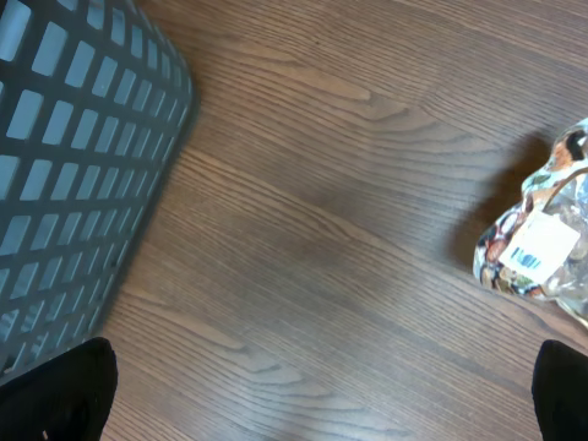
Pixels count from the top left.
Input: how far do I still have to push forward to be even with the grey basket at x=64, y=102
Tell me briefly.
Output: Roughly 17.4 cm ahead of the tips.
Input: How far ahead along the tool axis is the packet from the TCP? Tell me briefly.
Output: Approximately 20.3 cm.
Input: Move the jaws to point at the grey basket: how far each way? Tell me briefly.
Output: 15.4 cm left and 3.3 cm up in the tool frame.
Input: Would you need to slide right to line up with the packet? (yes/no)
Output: Yes.
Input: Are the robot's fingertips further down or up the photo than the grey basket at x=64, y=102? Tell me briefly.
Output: In the photo, the robot's fingertips appear further down.
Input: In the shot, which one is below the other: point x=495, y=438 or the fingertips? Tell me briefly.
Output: In the shot, point x=495, y=438 is below the fingertips.
